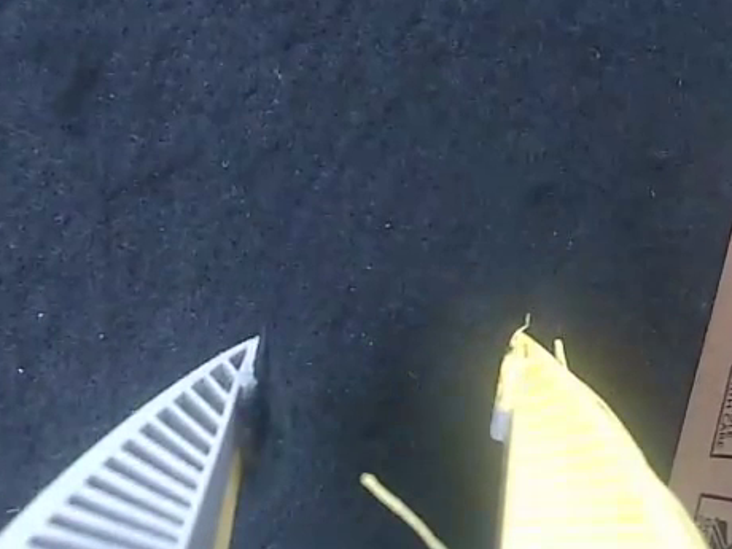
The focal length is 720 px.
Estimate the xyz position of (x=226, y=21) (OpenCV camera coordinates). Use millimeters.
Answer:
(-37, -68, 192)

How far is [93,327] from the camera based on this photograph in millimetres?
170

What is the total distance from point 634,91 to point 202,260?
0.13 meters

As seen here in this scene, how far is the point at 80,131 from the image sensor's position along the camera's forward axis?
7.10 inches

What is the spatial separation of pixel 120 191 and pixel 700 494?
156 millimetres

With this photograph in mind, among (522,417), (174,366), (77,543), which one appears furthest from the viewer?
(174,366)

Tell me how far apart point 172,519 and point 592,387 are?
0.405ft

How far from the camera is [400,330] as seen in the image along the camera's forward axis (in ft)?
0.59

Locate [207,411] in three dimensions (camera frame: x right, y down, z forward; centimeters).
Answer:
(-2.4, 2.1, 11.1)

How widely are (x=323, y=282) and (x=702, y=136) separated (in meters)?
0.11

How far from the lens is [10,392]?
165mm

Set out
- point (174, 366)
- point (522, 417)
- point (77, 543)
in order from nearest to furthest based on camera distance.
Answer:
point (77, 543), point (522, 417), point (174, 366)

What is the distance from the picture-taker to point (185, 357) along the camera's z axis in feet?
0.56

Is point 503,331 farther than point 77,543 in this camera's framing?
Yes

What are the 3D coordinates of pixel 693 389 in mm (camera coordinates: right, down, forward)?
(83, 29, 188)

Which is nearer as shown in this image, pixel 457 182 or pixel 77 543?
pixel 77 543

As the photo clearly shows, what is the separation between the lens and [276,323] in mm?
176

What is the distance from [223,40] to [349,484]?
0.12 meters

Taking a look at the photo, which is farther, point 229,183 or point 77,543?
point 229,183

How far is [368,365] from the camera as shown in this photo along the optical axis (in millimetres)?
177

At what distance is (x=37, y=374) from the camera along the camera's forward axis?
0.17 meters

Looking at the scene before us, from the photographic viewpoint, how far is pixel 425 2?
201 millimetres

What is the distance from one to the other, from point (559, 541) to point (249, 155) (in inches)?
5.01
